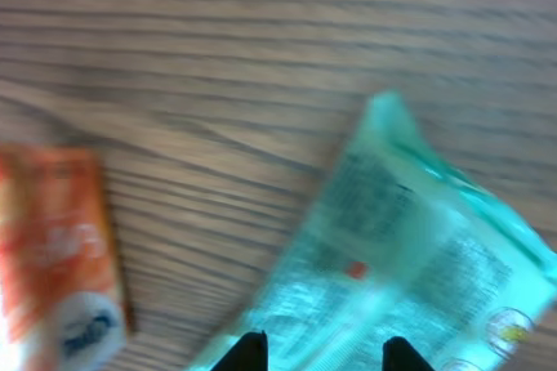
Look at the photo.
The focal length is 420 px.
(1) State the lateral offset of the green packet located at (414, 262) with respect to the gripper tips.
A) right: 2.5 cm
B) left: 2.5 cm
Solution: A
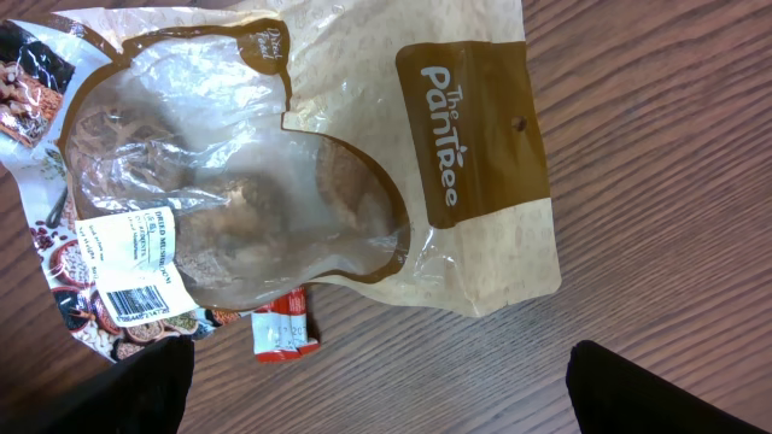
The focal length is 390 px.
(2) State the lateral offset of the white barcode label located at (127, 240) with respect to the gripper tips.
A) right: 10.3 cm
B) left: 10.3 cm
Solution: B
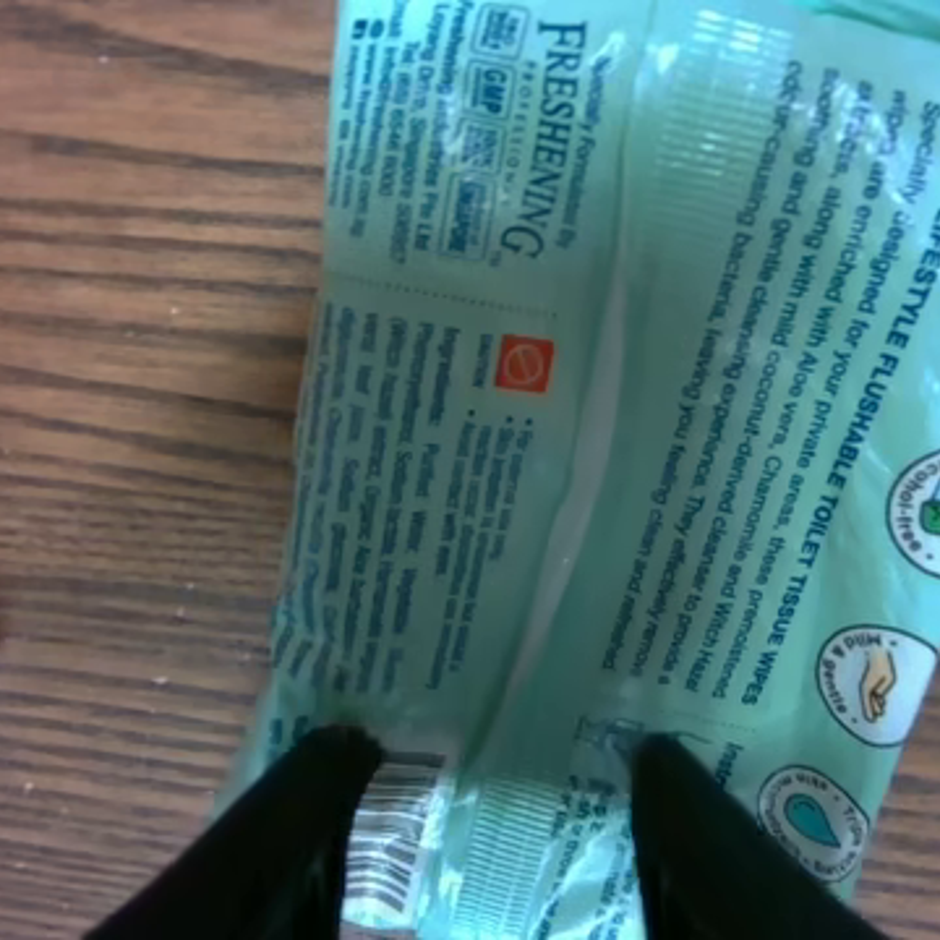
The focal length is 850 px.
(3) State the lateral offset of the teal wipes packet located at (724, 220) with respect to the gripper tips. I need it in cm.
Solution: right: 2.0 cm
